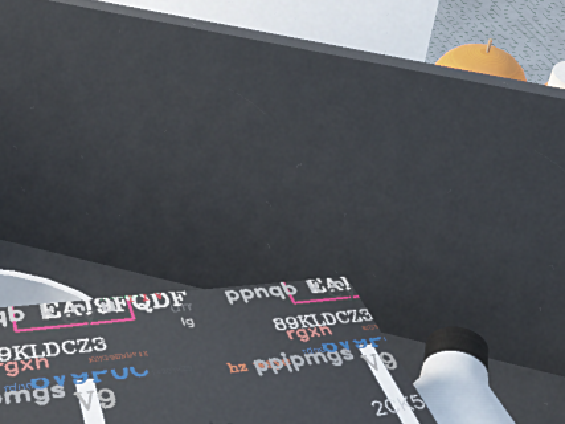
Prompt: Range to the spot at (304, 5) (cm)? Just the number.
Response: 90.2

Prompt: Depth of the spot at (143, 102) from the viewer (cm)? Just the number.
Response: 42.7

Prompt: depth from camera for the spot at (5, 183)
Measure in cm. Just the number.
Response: 48.3

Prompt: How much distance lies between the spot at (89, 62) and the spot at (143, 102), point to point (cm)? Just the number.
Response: 3.3

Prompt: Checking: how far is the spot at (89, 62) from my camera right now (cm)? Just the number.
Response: 42.0

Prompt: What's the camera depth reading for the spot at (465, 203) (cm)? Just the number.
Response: 42.3

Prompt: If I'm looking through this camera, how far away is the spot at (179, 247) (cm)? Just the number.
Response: 48.4

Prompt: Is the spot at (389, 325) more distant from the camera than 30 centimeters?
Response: Yes

